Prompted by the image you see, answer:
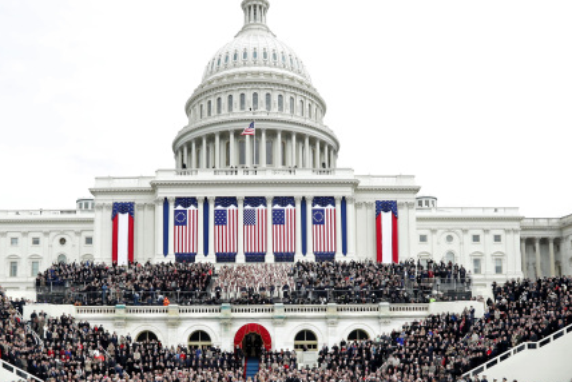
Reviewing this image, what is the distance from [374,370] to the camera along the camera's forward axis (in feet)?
130

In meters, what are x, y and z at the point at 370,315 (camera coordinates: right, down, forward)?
(5.46, 8.08, 48.50)

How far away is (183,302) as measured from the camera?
50.0 meters

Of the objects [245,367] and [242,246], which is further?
[242,246]

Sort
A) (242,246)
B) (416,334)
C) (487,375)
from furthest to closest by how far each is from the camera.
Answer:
(242,246) > (416,334) > (487,375)

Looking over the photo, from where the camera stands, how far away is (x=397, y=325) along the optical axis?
48.5 metres

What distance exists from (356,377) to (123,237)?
46.9m

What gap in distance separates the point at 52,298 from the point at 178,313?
9.11 m

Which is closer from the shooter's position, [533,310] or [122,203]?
[533,310]

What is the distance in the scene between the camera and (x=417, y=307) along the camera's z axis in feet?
160

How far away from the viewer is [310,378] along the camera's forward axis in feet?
115

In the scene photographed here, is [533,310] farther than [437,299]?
No

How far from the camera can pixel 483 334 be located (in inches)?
1601

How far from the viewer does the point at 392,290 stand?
5066cm

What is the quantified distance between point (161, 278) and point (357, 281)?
1440 centimetres

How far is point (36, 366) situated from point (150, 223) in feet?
143

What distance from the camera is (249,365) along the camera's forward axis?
140 ft

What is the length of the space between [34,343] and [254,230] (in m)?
37.8

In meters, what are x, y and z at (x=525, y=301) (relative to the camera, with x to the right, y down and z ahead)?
(13.70, 6.31, 43.47)

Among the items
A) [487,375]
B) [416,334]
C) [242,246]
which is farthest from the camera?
[242,246]

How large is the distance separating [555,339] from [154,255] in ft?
153

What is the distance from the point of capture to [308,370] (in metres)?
37.6

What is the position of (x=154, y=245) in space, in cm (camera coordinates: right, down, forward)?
(-1385, 571, 7754)
